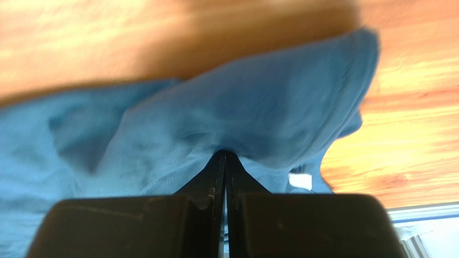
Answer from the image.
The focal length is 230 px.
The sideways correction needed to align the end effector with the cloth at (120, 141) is 5.5 centimeters left.
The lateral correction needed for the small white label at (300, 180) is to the right.
